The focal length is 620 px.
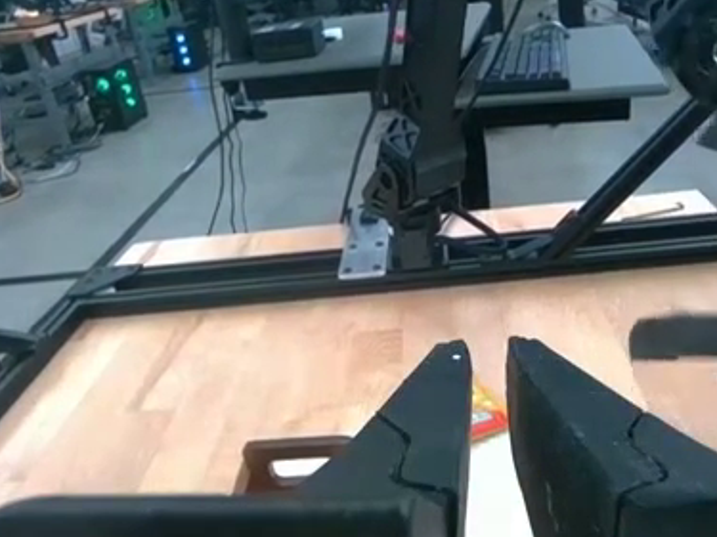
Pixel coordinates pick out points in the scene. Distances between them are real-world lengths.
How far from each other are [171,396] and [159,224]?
9.240 feet

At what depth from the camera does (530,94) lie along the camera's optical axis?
981 mm

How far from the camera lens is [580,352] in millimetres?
508

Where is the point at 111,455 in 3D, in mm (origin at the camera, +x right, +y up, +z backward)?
(-187, -143, -500)

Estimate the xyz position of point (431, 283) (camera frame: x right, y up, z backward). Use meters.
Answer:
(0.076, -0.015, -0.632)

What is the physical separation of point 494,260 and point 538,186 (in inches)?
93.39

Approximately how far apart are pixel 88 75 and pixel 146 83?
0.91 metres

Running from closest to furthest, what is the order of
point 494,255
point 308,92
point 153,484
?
point 153,484 → point 494,255 → point 308,92

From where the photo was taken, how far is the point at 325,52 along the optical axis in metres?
1.15

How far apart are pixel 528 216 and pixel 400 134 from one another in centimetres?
24.8

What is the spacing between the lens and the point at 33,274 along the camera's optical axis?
294.3cm

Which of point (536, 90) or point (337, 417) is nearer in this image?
point (337, 417)

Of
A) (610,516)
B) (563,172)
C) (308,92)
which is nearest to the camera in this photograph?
(610,516)

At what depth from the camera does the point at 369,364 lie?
1.789 feet

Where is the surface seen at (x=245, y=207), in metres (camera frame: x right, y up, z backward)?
(-0.546, 0.304, -3.121)

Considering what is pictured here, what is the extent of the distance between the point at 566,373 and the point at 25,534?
0.07m

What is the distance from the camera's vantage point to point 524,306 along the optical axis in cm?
58.1

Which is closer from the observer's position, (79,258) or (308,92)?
(308,92)

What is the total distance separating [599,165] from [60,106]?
12.413 feet

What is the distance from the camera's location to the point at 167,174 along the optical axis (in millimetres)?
3924

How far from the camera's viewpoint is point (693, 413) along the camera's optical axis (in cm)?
42.6

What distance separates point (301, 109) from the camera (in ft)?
15.15
